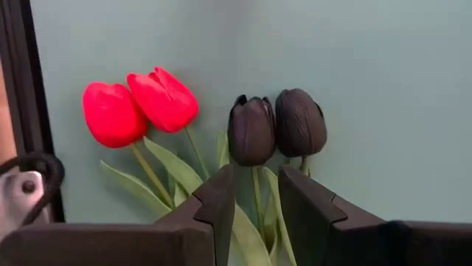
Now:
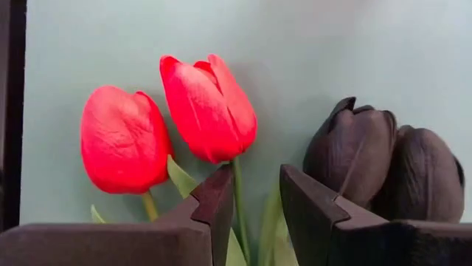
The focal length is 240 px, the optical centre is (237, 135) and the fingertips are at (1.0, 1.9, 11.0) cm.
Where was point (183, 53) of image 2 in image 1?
[143, 64]
